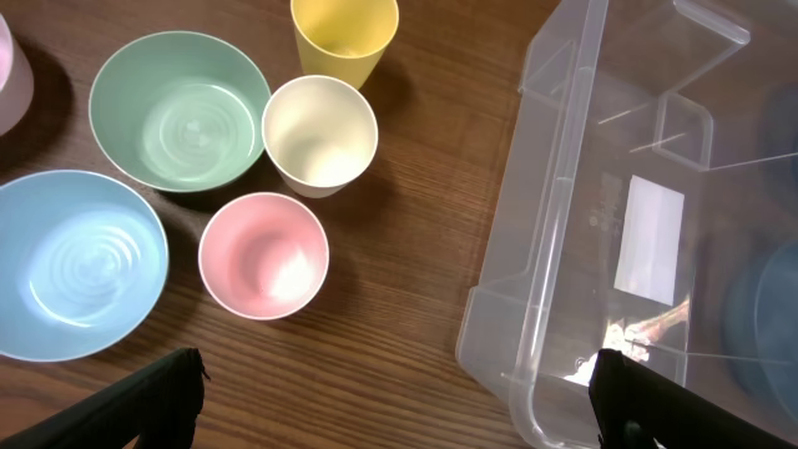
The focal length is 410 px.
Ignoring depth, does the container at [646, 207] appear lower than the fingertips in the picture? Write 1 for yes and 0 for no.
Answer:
0.
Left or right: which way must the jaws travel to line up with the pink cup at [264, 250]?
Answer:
Confirmed: left.
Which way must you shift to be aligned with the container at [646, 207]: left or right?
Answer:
Hmm, right.
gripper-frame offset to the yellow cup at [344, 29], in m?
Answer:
The hand-frame displacement from the fingertips to the yellow cup at [344, 29] is 0.048 meters left, 0.071 meters up and 0.317 meters forward.
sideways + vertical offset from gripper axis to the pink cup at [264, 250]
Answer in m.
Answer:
To center the pink cup at [264, 250] on the tool axis, the gripper moves 0.106 meters left and 0.085 meters down.
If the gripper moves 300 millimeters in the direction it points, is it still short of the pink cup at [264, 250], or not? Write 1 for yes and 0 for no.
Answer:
0
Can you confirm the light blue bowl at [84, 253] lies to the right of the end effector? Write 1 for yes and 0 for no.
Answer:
0
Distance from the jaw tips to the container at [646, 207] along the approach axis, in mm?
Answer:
315 millimeters from the fingertips.
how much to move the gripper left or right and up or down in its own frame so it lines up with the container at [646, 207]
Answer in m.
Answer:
To center the container at [646, 207] on the tool axis, the gripper moves 0.257 meters right and 0.096 meters down.
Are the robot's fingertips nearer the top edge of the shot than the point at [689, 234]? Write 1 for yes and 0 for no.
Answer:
0.
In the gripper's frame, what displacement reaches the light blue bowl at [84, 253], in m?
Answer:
Go 0.231 meters left, 0.075 meters down and 0.182 meters forward.
